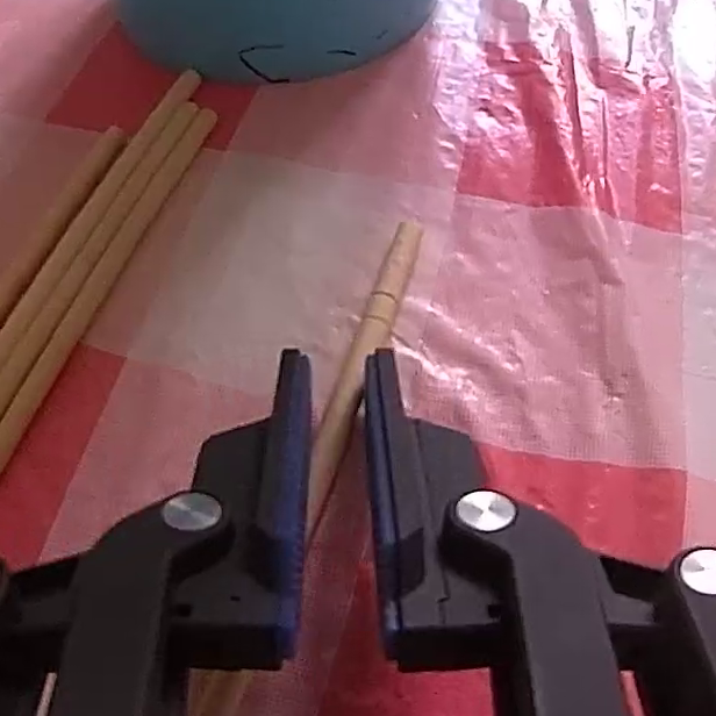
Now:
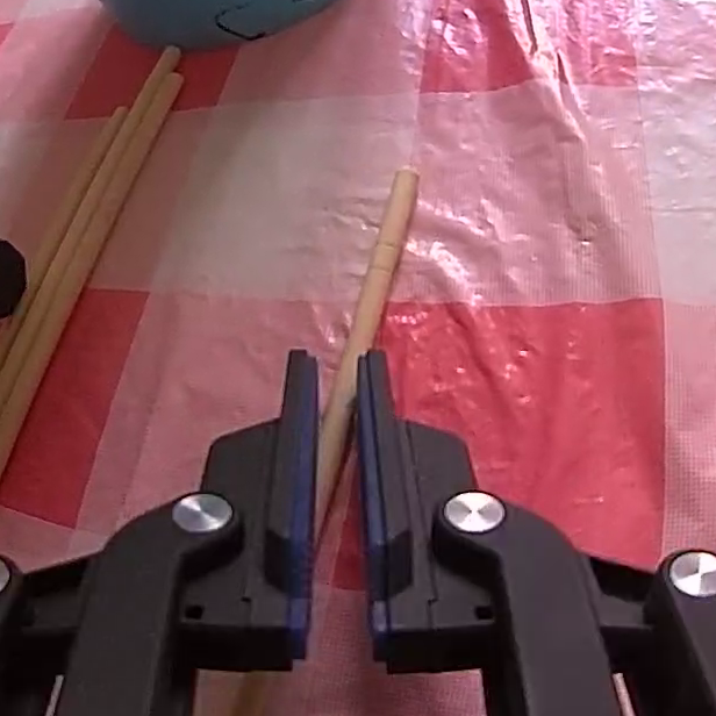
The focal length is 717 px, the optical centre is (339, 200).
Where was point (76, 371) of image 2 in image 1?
[30, 433]
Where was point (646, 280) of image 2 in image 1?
[673, 449]
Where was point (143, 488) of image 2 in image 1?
hidden
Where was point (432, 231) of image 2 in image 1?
[457, 356]
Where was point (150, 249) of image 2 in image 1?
[132, 306]
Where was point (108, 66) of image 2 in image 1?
[103, 72]
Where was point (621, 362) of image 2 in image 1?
[638, 530]
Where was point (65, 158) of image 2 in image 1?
[40, 170]
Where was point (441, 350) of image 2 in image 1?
hidden
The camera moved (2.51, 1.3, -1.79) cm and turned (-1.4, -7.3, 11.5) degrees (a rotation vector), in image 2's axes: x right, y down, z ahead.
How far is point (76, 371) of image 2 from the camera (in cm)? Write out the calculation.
Same point in image 1: (30, 433)
Lens distortion: too large to triangulate
Estimated depth ≈ 14.9 cm
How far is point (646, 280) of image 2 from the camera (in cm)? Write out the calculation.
Same point in image 1: (673, 449)
Lens distortion: too large to triangulate
Estimated depth ≈ 12.5 cm
